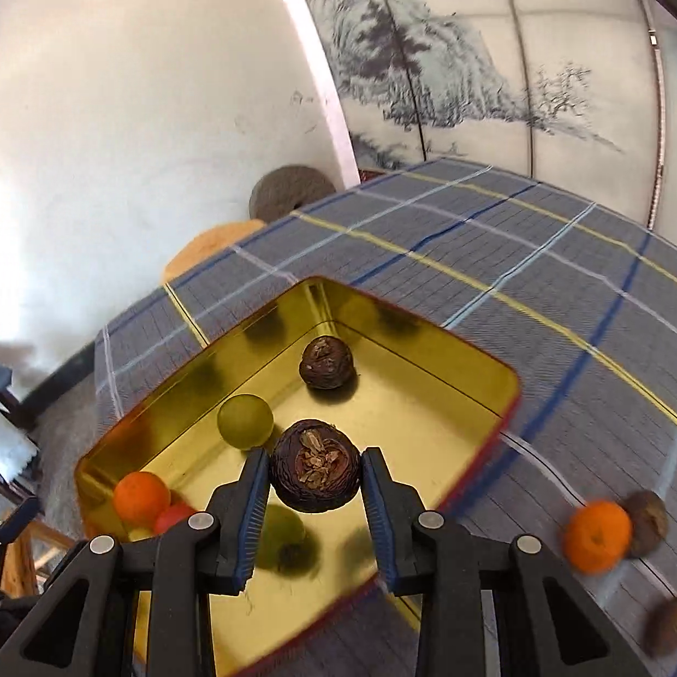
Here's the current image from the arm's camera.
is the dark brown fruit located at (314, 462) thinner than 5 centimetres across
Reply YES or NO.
YES
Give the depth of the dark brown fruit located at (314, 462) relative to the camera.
10.2 centimetres
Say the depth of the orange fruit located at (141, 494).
18.1 centimetres
